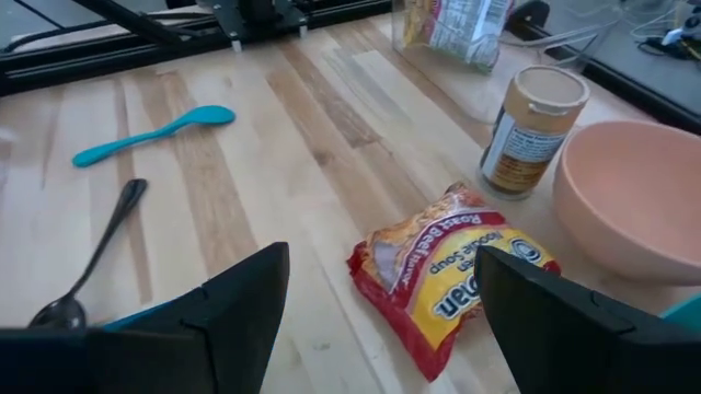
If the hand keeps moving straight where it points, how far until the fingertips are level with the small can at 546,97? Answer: 19.9 centimeters from the fingertips.
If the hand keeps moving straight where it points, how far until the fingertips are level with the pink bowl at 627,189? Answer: 21.7 centimeters from the fingertips.
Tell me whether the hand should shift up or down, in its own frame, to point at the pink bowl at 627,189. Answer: It's down.
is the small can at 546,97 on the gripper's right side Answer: yes
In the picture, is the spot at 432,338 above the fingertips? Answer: No.
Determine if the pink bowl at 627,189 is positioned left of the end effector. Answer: no
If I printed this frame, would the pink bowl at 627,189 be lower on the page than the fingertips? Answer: No.
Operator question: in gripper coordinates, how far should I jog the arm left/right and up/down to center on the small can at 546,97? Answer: You'd move 14.6 centimeters right and 3.2 centimeters up.
